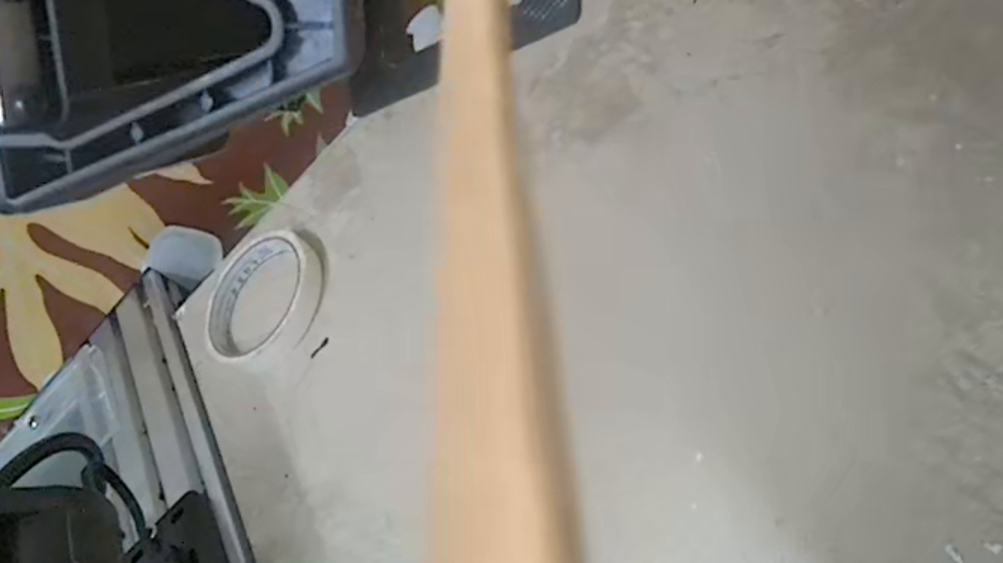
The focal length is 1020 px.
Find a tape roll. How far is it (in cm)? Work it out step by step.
Position in the image: (268, 288)
Edges: (265, 234), (265, 360)
Size in pixels = 360 - 234 = 126 px
Physical size ≈ 8.7 cm
Distance = focal length × physical size / size in pixels = 1020 × 8.7 / 126 = 70.4 cm
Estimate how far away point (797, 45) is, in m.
0.511
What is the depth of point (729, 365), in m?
0.453
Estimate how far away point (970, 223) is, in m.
0.418
